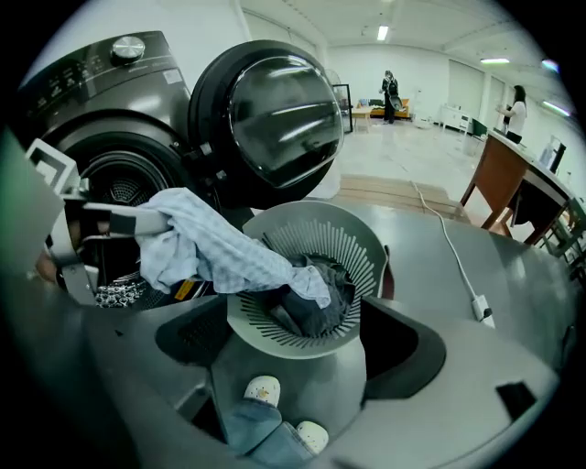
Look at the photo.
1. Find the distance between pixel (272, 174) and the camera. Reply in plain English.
The estimated depth of pixel (272, 174) from the camera is 300 millimetres.
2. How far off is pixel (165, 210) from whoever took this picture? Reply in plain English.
From the lens, pixel (165, 210) is about 124 millimetres away.
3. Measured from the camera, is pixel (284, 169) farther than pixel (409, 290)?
Nope.
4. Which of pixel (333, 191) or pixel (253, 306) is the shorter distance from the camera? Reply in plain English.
Measured from the camera, the closer of pixel (333, 191) and pixel (253, 306) is pixel (253, 306).
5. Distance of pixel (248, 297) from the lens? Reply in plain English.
From the viewpoint of this photo, pixel (248, 297) is 337 millimetres away.
